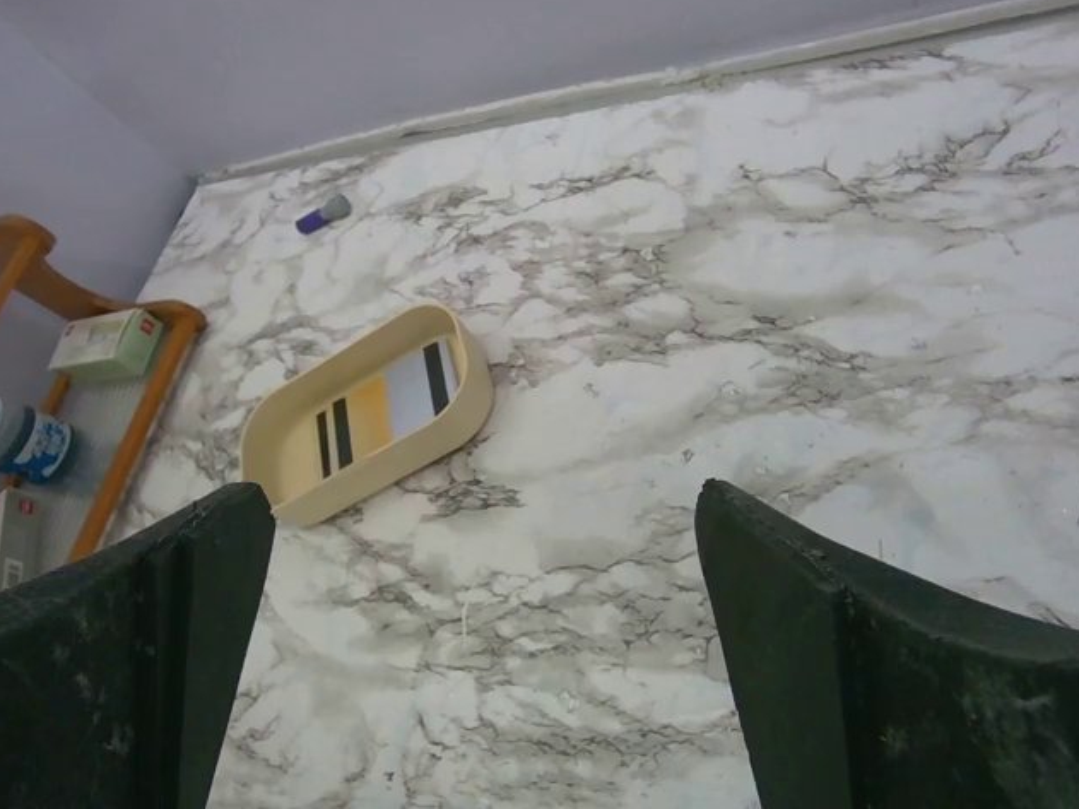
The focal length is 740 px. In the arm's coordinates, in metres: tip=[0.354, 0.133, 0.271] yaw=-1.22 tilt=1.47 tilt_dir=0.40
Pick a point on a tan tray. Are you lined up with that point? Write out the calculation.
Tan tray: pixel (312, 496)
Spot straight below the gripper: (757, 717)
Gap right in the picture ~ -0.250 m
Gap up in the picture ~ 0.152 m
Picture right, in the arm's axes = (cos(yaw), sin(yaw)) = (cos(-1.22), sin(-1.22)) = (0.344, -0.939)
Picture up, in the arm's axes = (-sin(yaw), cos(yaw)) = (0.939, 0.344)
Move = gap right * picture right + gap up * picture up = -0.250 * (0.344, -0.939) + 0.152 * (0.939, 0.344) = (0.057, 0.287) m
New position = tip + move = (0.354, 0.133) + (0.057, 0.287) = (0.411, 0.420) m
Distance to move = sqrt(0.057**2 + 0.287**2) = 0.293 m
Lined up (within 0.02 m)? 0.293 >= 0.02, so no
